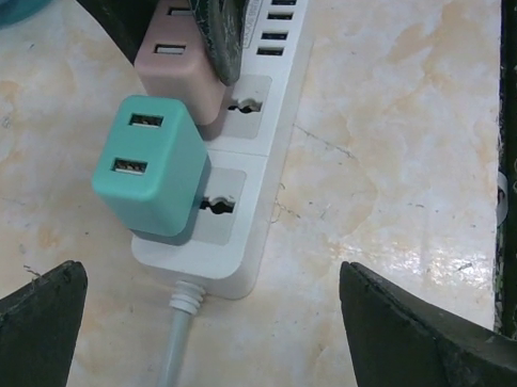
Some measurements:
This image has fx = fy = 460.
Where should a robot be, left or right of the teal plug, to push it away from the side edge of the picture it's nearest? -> Left
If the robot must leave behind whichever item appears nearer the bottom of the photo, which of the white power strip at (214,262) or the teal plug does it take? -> The teal plug
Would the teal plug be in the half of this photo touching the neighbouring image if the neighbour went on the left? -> Yes
